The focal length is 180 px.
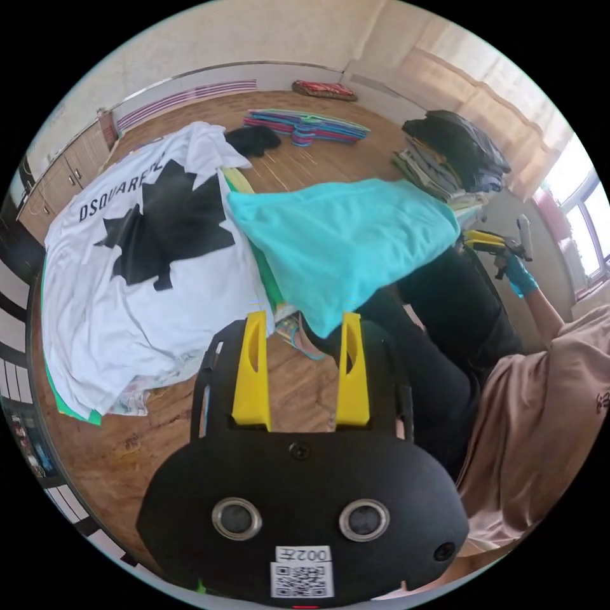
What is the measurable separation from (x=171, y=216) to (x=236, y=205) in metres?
0.114

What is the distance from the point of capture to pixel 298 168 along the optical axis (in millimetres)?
409

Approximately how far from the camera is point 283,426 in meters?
0.735

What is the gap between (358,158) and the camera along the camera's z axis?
1.667ft

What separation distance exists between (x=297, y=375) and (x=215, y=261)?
2.343ft

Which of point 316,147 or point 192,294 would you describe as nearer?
point 192,294

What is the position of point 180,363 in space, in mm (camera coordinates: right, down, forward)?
(-296, 125, 347)

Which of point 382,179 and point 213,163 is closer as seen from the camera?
point 213,163

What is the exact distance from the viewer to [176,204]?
23.1 cm

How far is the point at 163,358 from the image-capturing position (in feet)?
0.756

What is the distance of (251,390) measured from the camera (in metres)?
0.070

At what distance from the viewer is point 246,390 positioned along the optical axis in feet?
0.228

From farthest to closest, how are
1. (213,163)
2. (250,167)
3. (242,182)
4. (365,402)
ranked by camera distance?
(250,167) → (242,182) → (213,163) → (365,402)

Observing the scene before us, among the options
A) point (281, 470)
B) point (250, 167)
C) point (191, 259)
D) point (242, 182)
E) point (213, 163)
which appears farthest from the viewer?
point (250, 167)

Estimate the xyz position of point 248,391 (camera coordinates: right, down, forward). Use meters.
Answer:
(-0.025, 0.034, 0.069)

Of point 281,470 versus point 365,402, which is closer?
point 281,470

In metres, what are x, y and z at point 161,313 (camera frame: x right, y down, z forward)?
(-0.206, 0.005, 0.204)

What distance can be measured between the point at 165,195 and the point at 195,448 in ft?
1.333

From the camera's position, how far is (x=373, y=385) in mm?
71

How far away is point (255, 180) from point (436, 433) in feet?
2.011

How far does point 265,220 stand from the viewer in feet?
0.812

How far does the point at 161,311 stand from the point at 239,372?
0.217 m

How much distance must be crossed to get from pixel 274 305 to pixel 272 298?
11mm
